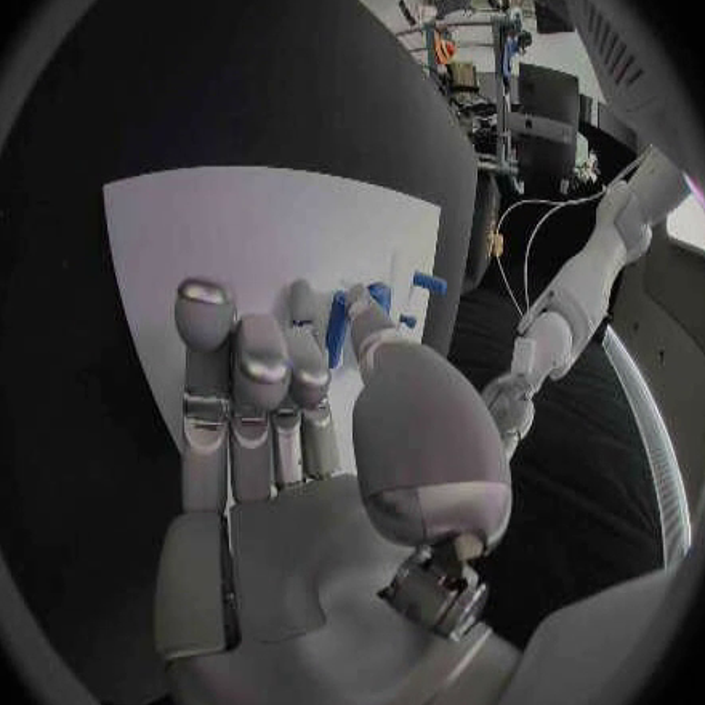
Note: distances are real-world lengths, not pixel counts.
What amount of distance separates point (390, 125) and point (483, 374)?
1.422 meters

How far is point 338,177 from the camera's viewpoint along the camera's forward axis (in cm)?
14.2

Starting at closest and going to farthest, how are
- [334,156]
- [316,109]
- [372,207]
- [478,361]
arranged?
[316,109]
[334,156]
[372,207]
[478,361]

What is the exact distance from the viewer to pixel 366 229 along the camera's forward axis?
0.179 m

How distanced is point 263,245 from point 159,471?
0.424 feet

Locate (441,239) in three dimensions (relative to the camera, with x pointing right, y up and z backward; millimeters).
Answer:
(165, 166, -360)

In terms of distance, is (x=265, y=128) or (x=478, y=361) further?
(x=478, y=361)

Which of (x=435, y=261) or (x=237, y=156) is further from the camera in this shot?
(x=435, y=261)

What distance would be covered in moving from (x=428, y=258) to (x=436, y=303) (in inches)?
5.74

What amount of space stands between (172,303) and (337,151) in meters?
0.136

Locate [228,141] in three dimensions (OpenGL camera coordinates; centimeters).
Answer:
(-6.1, 8.5, -7.7)

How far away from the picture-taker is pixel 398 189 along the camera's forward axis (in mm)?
208

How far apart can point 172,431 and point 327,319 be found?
5.03 inches

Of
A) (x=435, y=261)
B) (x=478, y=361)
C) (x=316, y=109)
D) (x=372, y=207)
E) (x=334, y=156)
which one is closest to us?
(x=316, y=109)

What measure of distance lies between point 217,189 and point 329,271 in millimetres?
93

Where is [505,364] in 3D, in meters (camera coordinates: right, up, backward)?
(1.113, -0.070, -1.355)

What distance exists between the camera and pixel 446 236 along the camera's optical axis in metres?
0.381

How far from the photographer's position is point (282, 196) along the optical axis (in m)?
0.111

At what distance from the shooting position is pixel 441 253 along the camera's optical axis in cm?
38.1

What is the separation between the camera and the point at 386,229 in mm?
204

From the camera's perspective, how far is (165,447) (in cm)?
9.3

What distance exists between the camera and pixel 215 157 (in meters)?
0.076

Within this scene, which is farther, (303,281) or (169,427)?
(303,281)
